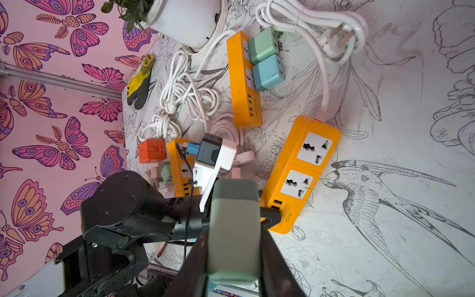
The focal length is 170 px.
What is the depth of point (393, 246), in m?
0.196
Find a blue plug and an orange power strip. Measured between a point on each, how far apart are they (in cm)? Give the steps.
Blue plug: pixel (268, 71), depth ≈ 27.7 cm
Orange power strip: pixel (312, 140), depth ≈ 20.4 cm
Difference across the image ≈ 11.5 cm
Depth difference = 27.7 - 20.4 = 7.3 cm
Total distance = √(difference across the image² + depth difference²) = √(11.5² + 7.3²) = 13.6 cm
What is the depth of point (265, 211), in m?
0.226
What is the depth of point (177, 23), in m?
0.346
